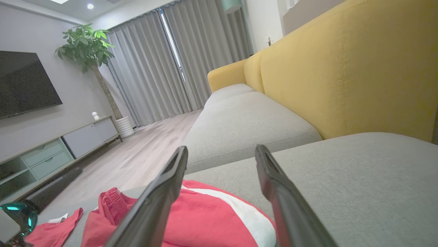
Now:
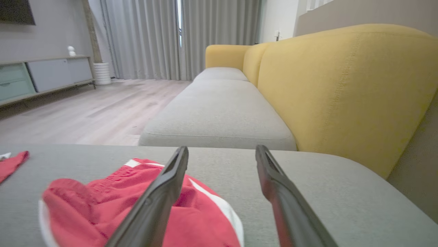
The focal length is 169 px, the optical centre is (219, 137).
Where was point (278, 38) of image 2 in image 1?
[270, 43]
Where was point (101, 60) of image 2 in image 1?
[121, 115]
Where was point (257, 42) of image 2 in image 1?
[252, 53]
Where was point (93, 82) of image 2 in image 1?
[119, 136]
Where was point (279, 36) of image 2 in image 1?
[270, 40]
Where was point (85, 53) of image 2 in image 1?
[106, 114]
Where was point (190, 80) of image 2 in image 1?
[201, 108]
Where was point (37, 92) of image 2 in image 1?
[75, 159]
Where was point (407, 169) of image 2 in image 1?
out of view
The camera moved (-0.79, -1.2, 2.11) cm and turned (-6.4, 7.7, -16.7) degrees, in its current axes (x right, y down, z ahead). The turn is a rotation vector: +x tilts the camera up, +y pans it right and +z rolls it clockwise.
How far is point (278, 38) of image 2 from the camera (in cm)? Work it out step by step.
Same point in image 1: (270, 43)
Lens distortion: small
Corrected for the turn = (270, 43) rotated by (6.4, -7.7, 16.7) degrees = (277, 38)
Parallax in x = 277 - 278 = -1 px, too small to triangulate
Depth by eye ~ 193.6 cm
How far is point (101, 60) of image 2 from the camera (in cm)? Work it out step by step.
Same point in image 1: (121, 115)
Lens distortion: small
Corrected for the turn = (121, 115) rotated by (6.4, -7.7, 16.7) degrees = (99, 58)
Parallax in x = 99 - 101 = -2 px, too small to triangulate
Depth by eye ~ 280.1 cm
